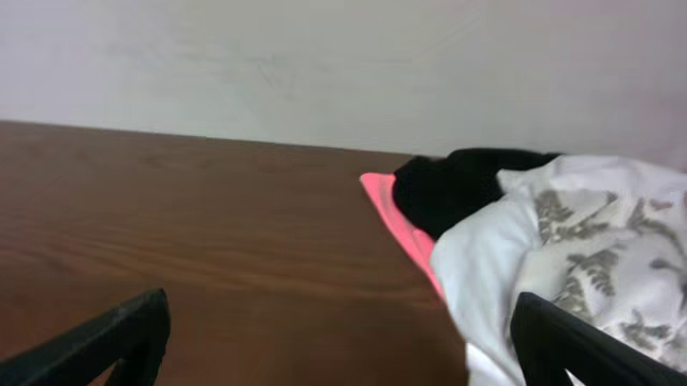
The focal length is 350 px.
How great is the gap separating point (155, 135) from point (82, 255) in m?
0.326

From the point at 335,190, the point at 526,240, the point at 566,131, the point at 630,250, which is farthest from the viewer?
the point at 566,131

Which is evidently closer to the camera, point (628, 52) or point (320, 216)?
point (320, 216)

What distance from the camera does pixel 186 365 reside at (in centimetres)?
26.0

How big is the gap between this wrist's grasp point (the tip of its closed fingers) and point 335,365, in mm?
199

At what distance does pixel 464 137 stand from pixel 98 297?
21.16 inches

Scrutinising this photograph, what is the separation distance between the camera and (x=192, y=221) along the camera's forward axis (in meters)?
0.411

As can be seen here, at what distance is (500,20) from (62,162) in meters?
0.674

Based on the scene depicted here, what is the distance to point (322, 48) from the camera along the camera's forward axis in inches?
20.78

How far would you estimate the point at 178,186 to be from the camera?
0.478 m

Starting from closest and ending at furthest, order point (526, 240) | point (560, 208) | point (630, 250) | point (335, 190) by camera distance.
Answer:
1. point (630, 250)
2. point (526, 240)
3. point (560, 208)
4. point (335, 190)

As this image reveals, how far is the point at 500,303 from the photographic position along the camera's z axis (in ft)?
0.975

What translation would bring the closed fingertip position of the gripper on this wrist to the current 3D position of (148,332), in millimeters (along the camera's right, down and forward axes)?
(-47, 0, -9)

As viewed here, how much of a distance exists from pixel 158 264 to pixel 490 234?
338 millimetres

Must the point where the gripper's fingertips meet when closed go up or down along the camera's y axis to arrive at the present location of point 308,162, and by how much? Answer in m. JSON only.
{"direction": "up", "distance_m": 0.082}

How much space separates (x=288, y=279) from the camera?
1.122 feet

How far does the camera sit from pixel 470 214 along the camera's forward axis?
41.2 cm

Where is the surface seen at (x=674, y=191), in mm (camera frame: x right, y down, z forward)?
(422, 0, 436)

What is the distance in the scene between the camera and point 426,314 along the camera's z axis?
0.313m

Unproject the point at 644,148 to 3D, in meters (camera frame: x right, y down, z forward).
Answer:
(0.502, -0.071, 0.569)

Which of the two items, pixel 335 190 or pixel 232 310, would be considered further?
pixel 335 190

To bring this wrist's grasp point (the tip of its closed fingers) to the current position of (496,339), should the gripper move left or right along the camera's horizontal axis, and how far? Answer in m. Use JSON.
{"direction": "right", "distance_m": 0.121}

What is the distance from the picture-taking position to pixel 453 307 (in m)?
0.307

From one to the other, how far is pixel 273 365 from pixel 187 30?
49.9 cm

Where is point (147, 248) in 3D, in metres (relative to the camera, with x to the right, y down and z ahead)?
(-0.204, 0.060, 0.367)

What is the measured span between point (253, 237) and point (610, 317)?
0.324m
